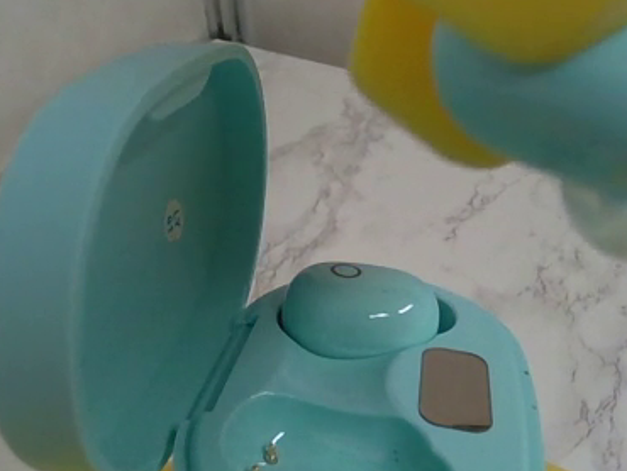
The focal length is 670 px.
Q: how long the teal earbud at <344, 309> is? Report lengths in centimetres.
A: 2.3 cm
